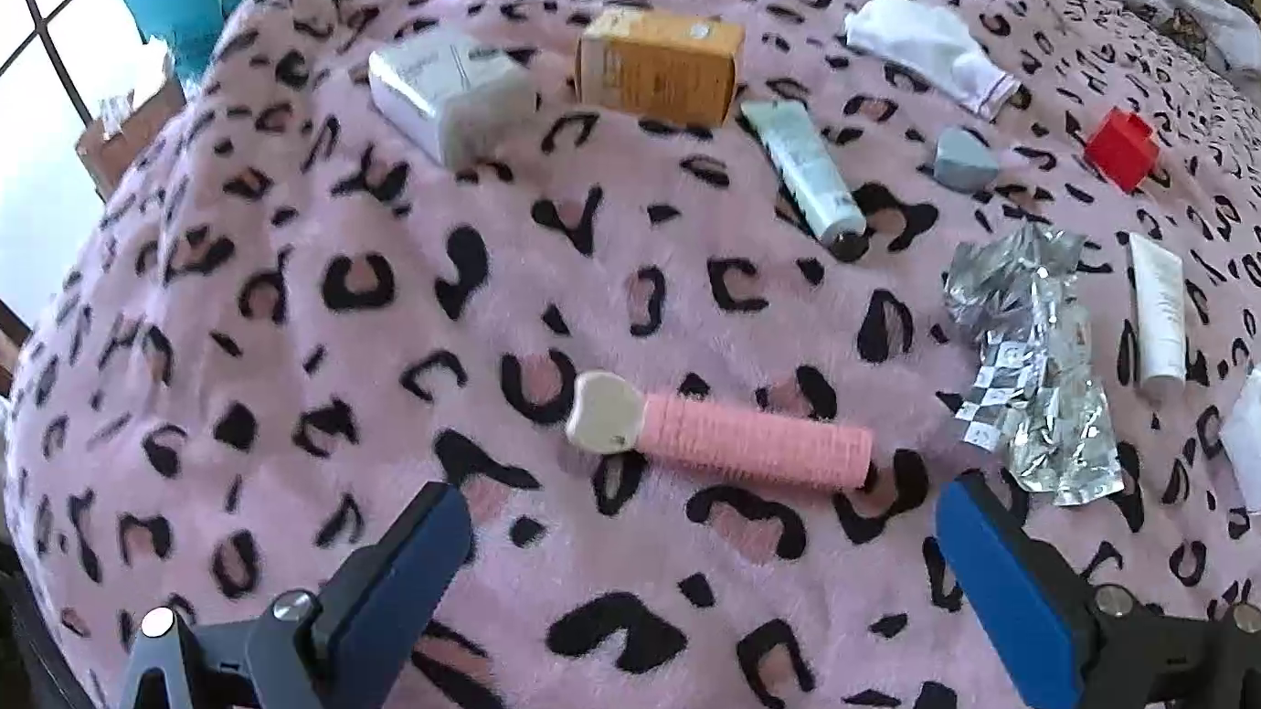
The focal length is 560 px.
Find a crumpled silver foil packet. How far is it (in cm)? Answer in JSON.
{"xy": [1029, 365], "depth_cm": 20.1}
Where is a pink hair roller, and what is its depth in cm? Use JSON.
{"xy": [762, 438], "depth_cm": 19.0}
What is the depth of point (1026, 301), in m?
0.204
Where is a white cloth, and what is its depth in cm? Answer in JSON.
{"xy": [929, 50], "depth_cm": 32.3}
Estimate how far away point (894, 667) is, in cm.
16.9
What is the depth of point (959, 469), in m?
0.211
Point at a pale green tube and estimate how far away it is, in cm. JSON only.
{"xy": [808, 172], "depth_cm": 26.5}
